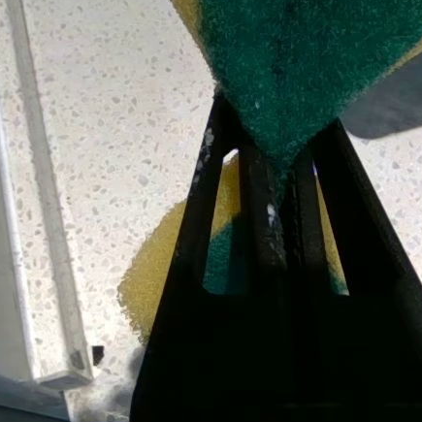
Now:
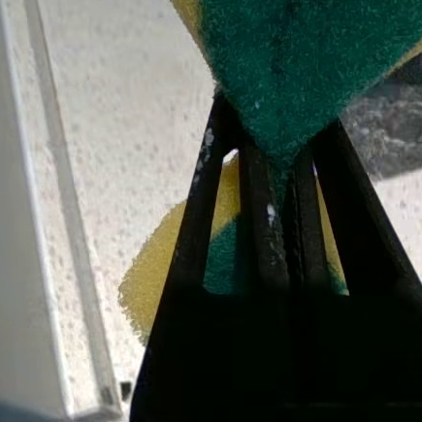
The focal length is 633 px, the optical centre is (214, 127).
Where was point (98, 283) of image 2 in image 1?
[70, 242]
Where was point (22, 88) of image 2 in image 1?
out of view
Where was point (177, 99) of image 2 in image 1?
[158, 50]
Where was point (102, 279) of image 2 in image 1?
[74, 238]
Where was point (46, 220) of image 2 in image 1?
[15, 173]
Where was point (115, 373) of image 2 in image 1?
[87, 337]
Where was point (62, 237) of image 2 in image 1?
[32, 191]
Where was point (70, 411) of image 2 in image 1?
[36, 374]
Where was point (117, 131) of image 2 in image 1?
[94, 82]
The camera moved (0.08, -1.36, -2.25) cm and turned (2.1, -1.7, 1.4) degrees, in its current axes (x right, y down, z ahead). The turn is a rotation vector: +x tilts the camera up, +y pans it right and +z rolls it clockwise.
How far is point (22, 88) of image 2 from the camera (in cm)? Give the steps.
Same point in image 1: out of view, so can't triangulate
Depth by eye: about 39.9 cm
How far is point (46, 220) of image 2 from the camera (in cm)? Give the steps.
Same point in image 1: (15, 173)
Lens distortion: small
Without the rotation = (15, 173) rotated by (-2.1, 1.7, -1.4) degrees = (36, 200)
Shift in y = 200 - 220 = -20 px
Pixels from centre = 200 - 127 = 73 px
Depth = (focal length * move down - pixels from centre * move ahead) / shift = (633 * (-1.36) - 73 * (-2.25)) / (-20) = (-860.88 - (-164.25)) / (-20) = -696.63 / (-20) = 34.8 cm
